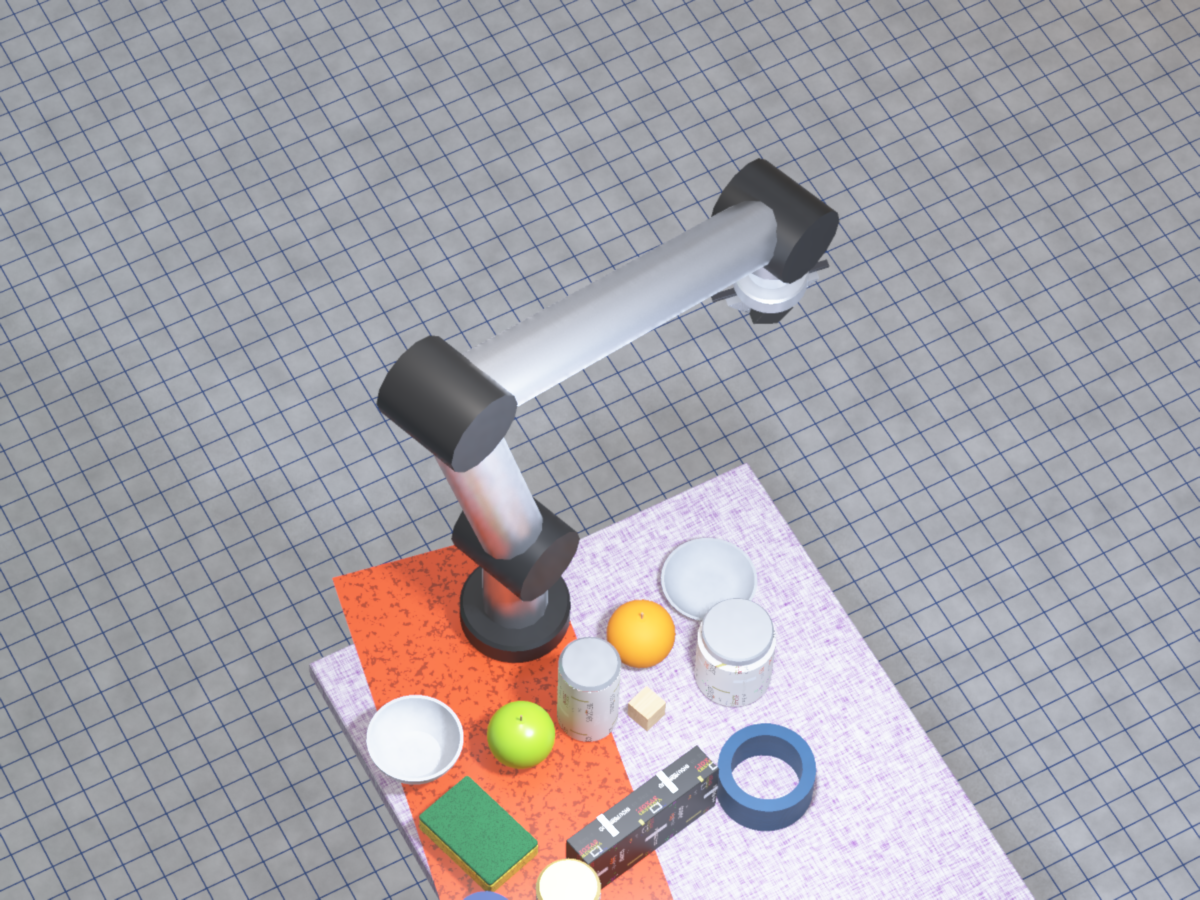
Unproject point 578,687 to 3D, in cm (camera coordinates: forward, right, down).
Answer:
(405.5, -2.3, 24.9)

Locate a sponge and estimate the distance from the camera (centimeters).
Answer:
(478, 834), 406.3 centimeters

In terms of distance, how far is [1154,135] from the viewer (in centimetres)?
565.2

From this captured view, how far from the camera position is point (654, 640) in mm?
4154

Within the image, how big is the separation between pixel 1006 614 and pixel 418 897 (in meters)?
0.892

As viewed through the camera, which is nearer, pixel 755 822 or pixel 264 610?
pixel 755 822

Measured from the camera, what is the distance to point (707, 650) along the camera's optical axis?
13.490ft

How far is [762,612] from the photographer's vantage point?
13.535 ft

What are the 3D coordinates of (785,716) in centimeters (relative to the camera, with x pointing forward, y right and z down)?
(417.8, 20.0, 28.8)

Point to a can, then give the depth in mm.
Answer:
(588, 689), 4054 mm

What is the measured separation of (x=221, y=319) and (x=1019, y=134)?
1.196 metres

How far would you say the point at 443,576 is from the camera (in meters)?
4.259

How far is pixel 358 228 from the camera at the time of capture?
18.156ft

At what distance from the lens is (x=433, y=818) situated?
13.357 ft

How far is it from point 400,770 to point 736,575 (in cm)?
43.7

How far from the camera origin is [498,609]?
4.161 m

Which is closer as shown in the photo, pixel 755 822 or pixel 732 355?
pixel 755 822

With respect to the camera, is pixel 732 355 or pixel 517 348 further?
pixel 732 355

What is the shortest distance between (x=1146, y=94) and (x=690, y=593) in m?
1.742
